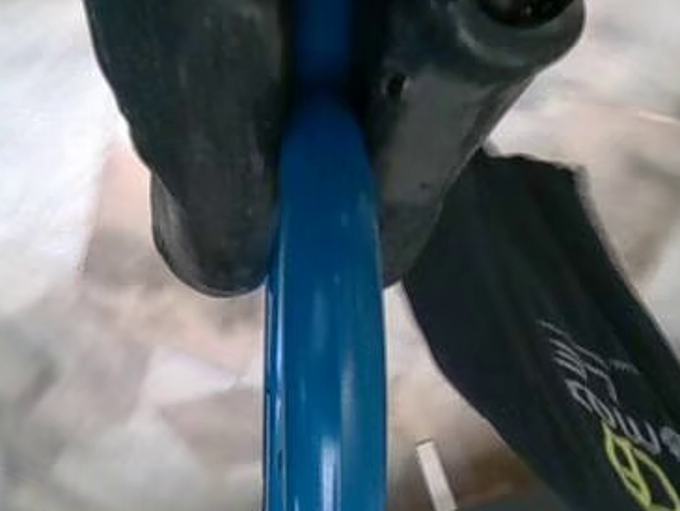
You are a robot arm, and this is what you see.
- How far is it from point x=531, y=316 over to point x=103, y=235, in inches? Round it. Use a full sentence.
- Going straight from point x=531, y=316 to point x=103, y=235 covers 27 in.
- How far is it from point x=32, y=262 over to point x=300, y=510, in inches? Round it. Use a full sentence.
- Going straight from point x=32, y=262 to point x=300, y=510 covers 41 in.
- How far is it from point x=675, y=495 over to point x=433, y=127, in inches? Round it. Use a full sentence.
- Going straight from point x=675, y=495 to point x=433, y=127 covers 17 in.
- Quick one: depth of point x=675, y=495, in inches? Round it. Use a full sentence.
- Point x=675, y=495 has a depth from the camera of 17 in.
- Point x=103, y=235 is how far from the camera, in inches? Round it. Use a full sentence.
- Point x=103, y=235 appears at a camera distance of 40 in.
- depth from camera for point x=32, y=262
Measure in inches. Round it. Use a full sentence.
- The distance between the camera and point x=32, y=262 comes out to 40 in.
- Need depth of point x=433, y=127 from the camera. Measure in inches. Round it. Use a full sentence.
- The range from the camera to point x=433, y=127 is 3 in.
